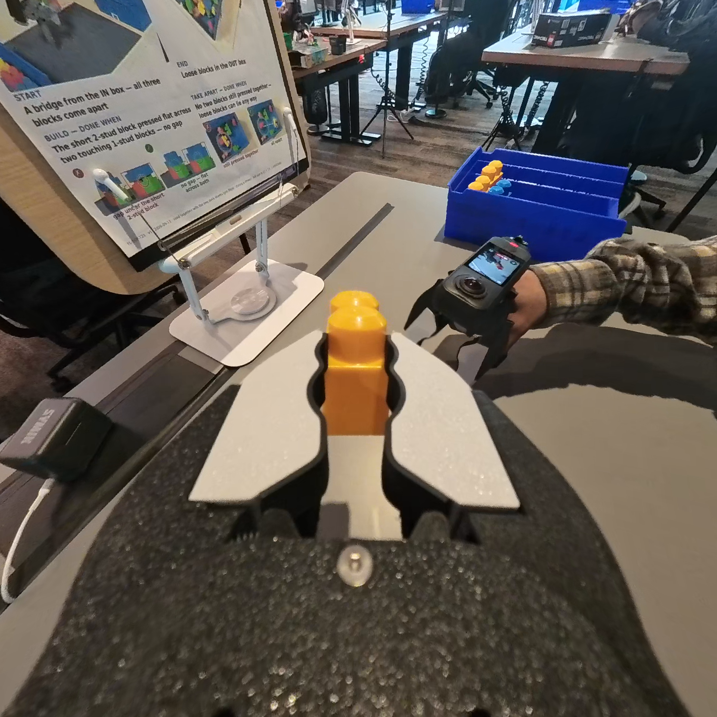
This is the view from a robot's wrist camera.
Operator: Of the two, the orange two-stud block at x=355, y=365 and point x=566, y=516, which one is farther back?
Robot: orange two-stud block at x=355, y=365
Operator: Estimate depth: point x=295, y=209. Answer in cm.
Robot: 223.0
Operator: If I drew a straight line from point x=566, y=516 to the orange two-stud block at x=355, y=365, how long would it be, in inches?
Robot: 3.3
